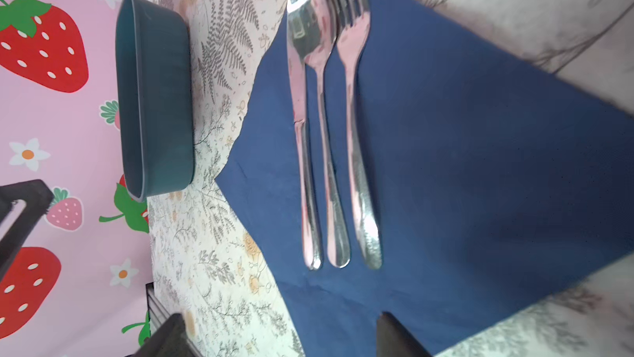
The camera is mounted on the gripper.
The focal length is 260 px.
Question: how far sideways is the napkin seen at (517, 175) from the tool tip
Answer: Right: 8.8 cm

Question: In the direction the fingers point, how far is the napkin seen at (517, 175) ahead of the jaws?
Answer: 2.4 cm

